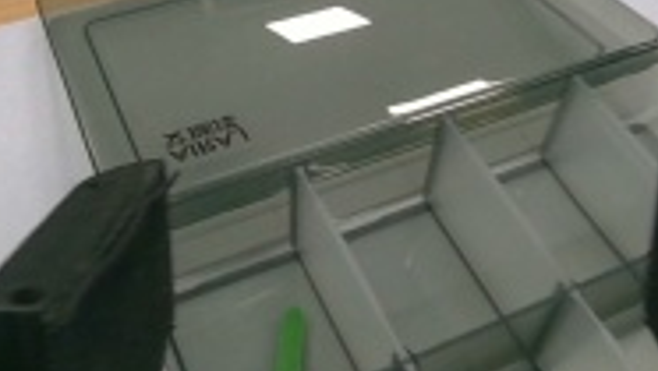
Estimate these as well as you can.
A string stretched from pixel [624, 107] to the green peg at [291, 355] would measure 6 inches.
Out of pixel [624, 107] and the organiser box at [504, 326], closest to the camera is the organiser box at [504, 326].
The segment joining the organiser box at [504, 326] and pixel [22, 157] has a length of 7 inches.
The distance from pixel [337, 295] to pixel [362, 107] is 3 inches.
